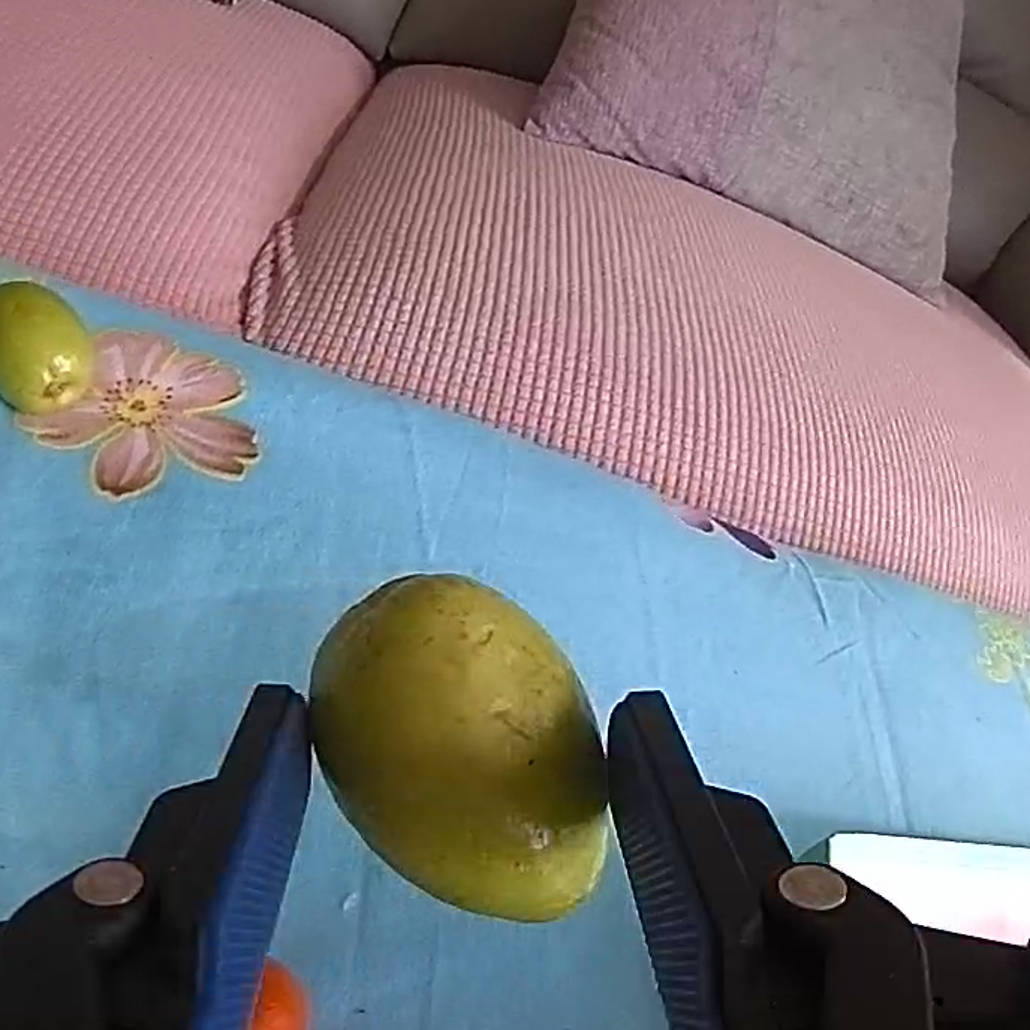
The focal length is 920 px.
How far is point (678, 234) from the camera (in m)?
0.61
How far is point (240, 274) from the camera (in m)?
0.46
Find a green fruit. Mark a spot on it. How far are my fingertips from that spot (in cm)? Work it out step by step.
Where the fingertips would meet: pixel (447, 708), depth ≈ 13.1 cm
Green fruit: pixel (452, 726), depth ≈ 10.5 cm
Forward = object depth - fingertip depth = 10.5 - 13.1 = -2.6 cm
Right of the fingertips ≈ 0.1 cm
Down from the fingertips ≈ -0.5 cm
Distance = sqrt(forward^2 + right^2 + down^2) = sqrt((-2.6)^2 + 0.1^2 + (-0.5)^2) = 2.6 cm
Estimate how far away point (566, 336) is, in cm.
46.7
